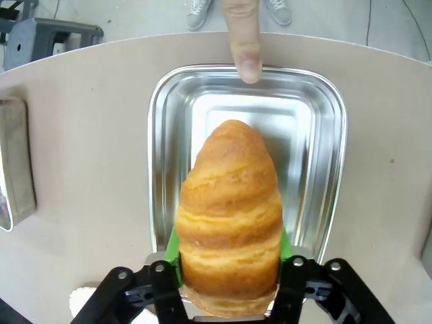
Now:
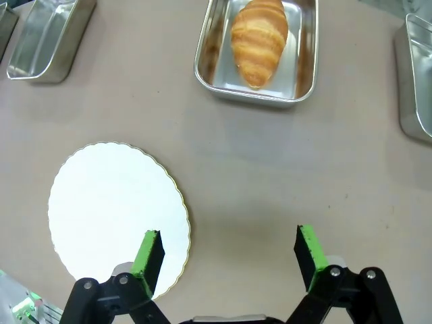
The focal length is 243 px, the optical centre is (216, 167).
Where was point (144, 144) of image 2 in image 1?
hidden
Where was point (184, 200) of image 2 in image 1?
out of view
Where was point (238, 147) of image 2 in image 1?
hidden
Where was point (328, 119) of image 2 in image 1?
hidden
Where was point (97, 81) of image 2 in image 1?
[67, 221]
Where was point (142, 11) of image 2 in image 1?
[78, 128]
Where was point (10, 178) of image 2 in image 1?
[30, 282]
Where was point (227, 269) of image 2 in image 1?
out of view
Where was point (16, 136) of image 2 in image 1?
[19, 251]
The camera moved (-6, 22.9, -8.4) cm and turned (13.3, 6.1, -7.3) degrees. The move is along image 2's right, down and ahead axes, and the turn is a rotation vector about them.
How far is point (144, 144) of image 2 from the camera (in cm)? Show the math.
Match in image 1: hidden, so can't triangulate
Depth by eye ≈ 30.2 cm
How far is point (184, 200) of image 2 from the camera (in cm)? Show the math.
Match in image 1: out of view, so can't triangulate
Depth by eye ≈ 29.4 cm
